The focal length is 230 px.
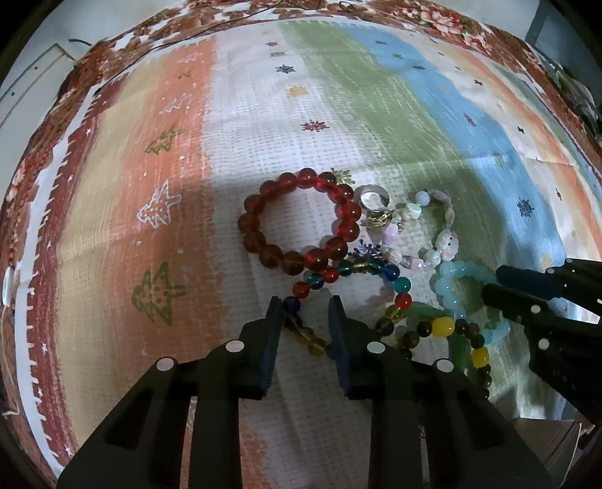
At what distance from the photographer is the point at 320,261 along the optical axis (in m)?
0.128

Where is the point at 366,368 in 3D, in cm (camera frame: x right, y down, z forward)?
(2.0, 4.0, 6.7)

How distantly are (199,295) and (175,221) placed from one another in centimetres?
5.6

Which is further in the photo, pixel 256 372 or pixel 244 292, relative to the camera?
pixel 244 292

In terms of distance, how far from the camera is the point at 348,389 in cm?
6.1

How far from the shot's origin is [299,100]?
0.186 metres

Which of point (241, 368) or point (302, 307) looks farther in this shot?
point (302, 307)

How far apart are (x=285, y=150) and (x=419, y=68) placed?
10.85 inches

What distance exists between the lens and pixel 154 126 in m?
0.176

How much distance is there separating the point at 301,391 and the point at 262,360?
5.2 cm

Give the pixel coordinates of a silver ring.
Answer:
[372,199]

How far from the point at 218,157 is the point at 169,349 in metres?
0.138

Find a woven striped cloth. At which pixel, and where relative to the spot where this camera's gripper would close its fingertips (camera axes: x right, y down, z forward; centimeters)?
[264, 113], offset (-3.6, -15.5, 4.8)

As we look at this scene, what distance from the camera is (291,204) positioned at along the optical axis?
0.145m

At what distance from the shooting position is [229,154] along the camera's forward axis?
0.523 feet

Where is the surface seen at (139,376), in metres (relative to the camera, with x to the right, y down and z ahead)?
(-0.104, 0.080, 0.100)

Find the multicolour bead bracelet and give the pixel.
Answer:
[391, 272]

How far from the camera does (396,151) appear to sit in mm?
165

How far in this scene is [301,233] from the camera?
0.454ft

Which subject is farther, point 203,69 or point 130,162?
point 203,69

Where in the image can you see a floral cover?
[432,15]
